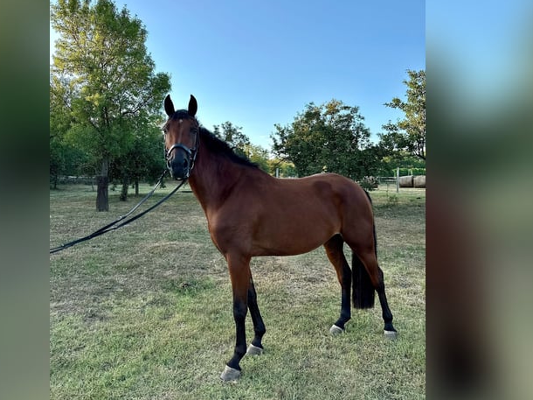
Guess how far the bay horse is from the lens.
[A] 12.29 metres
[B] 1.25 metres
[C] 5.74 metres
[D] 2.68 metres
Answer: [D]
